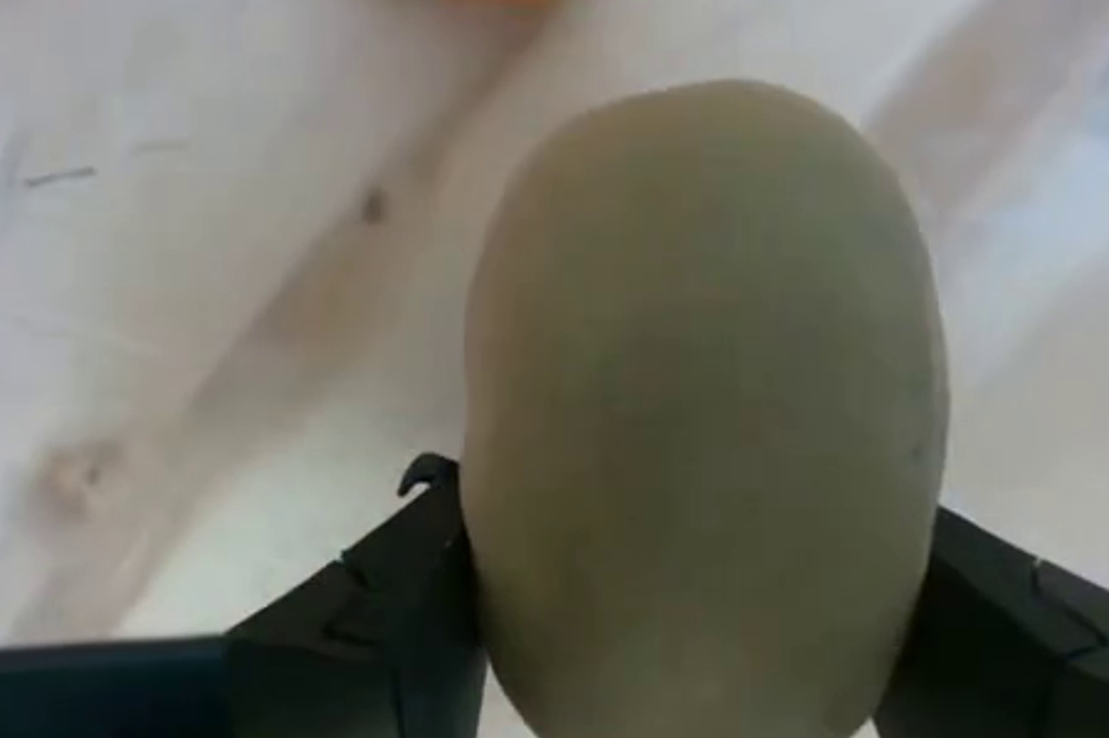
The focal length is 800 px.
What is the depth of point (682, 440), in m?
0.067
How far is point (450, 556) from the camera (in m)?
0.077
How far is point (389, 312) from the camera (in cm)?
10.9
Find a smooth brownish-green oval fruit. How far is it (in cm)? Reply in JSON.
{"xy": [705, 418], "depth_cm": 6.6}
